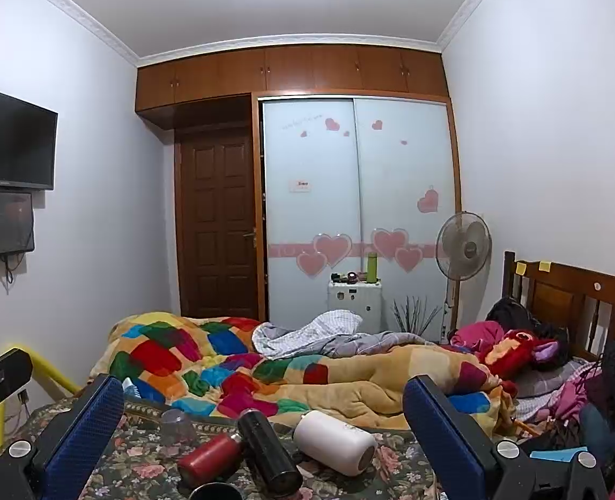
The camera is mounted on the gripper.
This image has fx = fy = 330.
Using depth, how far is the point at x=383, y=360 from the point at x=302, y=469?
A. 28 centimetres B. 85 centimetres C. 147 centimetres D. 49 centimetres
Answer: D
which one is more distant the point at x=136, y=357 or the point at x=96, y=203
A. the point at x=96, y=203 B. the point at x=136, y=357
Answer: A
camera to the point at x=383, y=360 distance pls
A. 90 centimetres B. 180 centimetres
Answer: A
